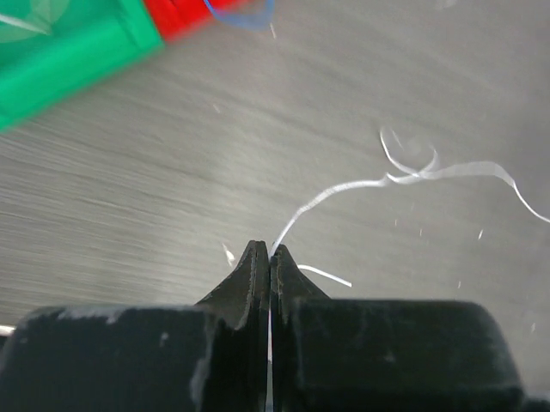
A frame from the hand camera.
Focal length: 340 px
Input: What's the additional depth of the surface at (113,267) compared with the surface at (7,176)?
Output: Roughly 3.8 centimeters
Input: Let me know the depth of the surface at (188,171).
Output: Roughly 27.0 centimeters
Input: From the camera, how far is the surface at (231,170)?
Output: Roughly 27.9 centimeters
